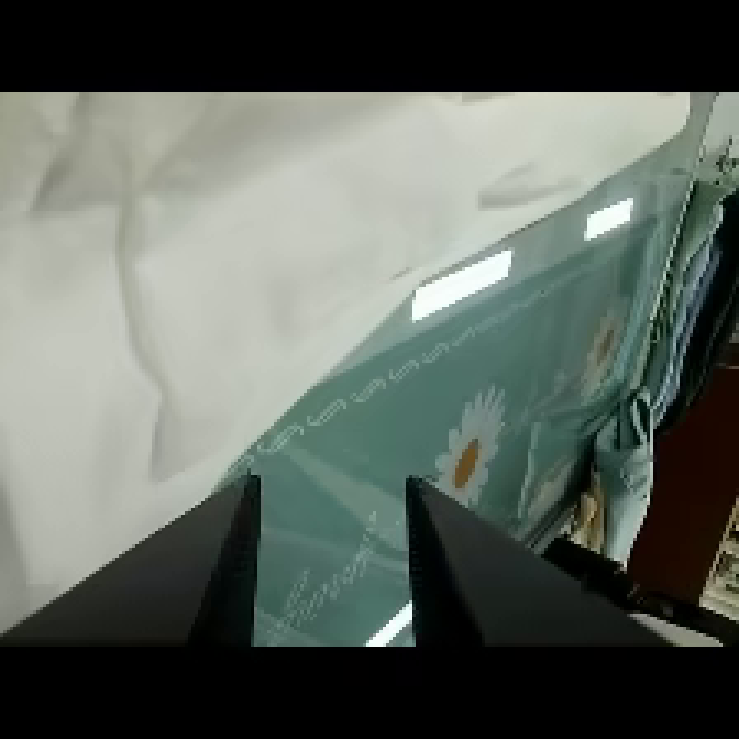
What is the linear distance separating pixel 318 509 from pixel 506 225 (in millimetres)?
210

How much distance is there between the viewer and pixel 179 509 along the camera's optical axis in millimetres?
306

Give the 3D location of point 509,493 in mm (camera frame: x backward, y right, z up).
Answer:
(-681, 142, -95)

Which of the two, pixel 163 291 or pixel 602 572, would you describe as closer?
pixel 163 291

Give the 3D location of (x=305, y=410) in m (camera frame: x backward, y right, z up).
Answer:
(-0.360, -0.018, -0.013)

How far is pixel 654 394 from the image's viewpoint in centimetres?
102.6

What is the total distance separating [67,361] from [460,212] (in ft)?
0.820

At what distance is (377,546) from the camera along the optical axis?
18.81 inches

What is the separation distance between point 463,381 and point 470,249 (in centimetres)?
9.5

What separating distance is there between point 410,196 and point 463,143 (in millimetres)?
51

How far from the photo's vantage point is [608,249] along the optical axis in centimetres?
68.7

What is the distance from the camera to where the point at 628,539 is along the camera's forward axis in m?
0.957

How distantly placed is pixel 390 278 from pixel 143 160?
0.562 feet

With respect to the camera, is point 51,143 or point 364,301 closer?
point 51,143

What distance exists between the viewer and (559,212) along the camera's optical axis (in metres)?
0.555

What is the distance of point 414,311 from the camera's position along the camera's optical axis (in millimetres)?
417

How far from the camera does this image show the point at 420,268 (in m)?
0.407

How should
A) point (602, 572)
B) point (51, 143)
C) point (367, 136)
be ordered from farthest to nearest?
point (602, 572), point (367, 136), point (51, 143)

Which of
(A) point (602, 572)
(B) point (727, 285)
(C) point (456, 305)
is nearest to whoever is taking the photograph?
(C) point (456, 305)

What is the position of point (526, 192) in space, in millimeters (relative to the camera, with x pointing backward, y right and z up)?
(-486, 112, 116)

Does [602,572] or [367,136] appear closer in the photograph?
[367,136]

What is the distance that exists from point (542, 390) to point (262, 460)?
382mm

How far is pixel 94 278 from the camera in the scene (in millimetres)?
234
